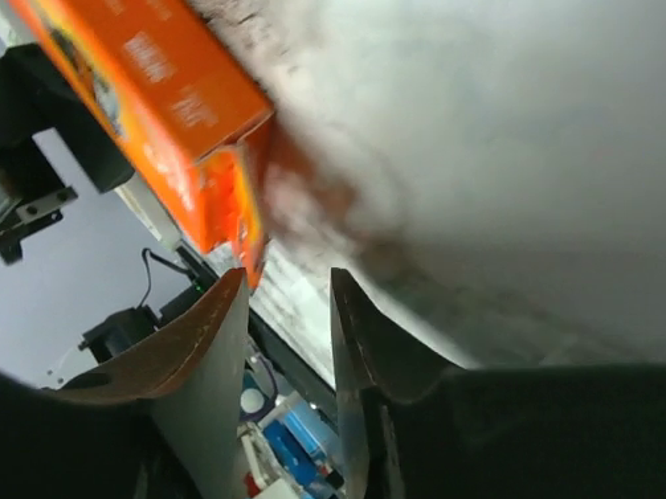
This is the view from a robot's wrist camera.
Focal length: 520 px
- lateral correction for the orange pack at x=183, y=110: left
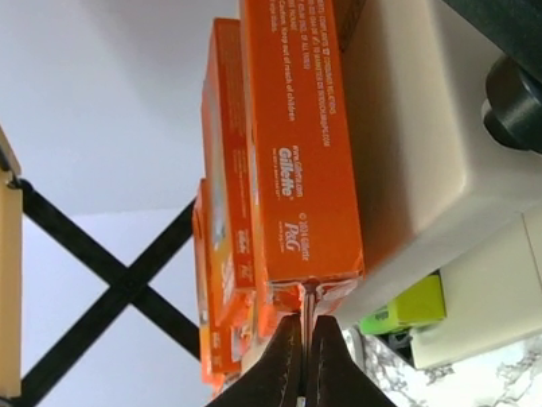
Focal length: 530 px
- lateral correction for the orange pack at x=225, y=121: left
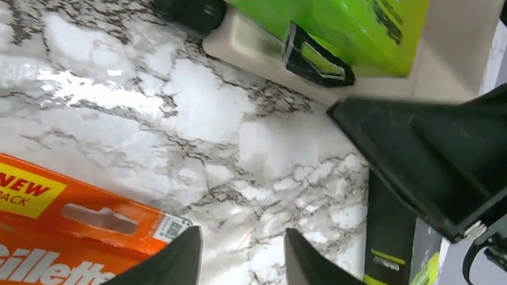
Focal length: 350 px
- lateral correction for the green pack at x=364, y=19: right
